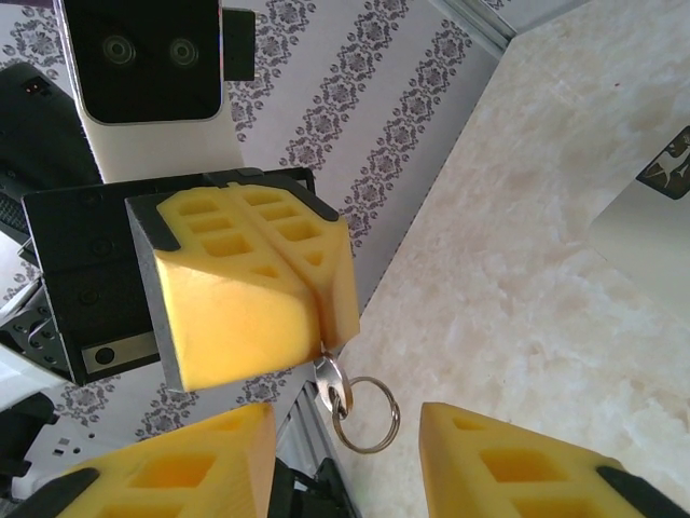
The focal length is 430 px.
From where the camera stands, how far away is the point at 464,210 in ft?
1.96

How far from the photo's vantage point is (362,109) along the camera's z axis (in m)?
0.74

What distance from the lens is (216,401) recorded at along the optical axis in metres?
0.76

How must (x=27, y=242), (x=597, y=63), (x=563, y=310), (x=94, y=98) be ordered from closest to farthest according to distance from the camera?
(x=94, y=98) < (x=27, y=242) < (x=563, y=310) < (x=597, y=63)

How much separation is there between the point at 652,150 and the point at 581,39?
253mm

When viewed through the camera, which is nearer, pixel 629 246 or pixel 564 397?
pixel 629 246

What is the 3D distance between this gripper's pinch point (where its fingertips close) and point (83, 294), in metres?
0.10

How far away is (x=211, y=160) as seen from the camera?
148 millimetres

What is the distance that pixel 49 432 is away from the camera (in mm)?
395

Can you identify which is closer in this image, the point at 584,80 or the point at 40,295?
the point at 40,295

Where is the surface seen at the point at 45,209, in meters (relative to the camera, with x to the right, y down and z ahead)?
(-0.087, -0.016, 0.122)

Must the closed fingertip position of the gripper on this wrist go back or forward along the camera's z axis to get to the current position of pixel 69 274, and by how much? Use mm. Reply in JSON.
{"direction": "forward", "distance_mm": 36}

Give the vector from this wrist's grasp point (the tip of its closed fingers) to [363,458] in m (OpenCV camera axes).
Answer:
(0.023, 0.209, 0.438)

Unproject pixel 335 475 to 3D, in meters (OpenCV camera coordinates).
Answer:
(-0.012, 0.279, 0.557)

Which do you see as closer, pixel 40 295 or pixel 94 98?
pixel 94 98

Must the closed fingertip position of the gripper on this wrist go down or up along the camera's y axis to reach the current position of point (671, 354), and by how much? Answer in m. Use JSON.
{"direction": "down", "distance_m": 0.026}

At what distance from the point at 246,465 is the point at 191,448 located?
10 mm

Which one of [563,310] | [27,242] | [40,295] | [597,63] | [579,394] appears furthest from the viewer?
[597,63]

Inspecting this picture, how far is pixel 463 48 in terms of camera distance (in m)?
0.77

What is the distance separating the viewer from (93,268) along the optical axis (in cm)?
13.3

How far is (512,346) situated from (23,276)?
2.230 feet

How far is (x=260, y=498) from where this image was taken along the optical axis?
7.9 cm

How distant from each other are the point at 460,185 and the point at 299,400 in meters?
0.48

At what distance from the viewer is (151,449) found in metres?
0.07

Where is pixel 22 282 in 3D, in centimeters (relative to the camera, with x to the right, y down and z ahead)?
(-48.2, 2.8, 62.6)

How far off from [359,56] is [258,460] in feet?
2.47

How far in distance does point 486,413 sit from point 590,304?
13.5 cm
